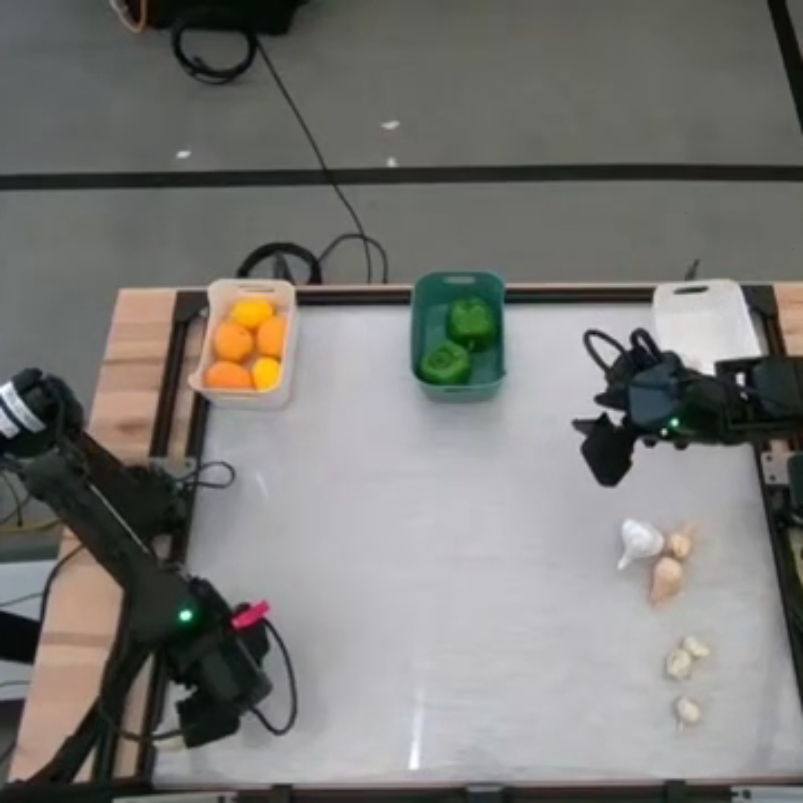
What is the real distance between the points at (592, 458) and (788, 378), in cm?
21.2
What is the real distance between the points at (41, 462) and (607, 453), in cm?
55.3
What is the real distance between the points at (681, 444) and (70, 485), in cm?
61.1
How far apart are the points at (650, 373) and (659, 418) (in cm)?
4.9
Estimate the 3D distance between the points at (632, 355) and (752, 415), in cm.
14.2
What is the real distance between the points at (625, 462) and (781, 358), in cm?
19.7
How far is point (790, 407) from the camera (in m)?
0.662
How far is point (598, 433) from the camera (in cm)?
77.5
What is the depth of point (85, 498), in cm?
66.3
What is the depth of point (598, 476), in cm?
78.4
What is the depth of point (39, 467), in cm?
64.7
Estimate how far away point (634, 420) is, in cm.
79.3
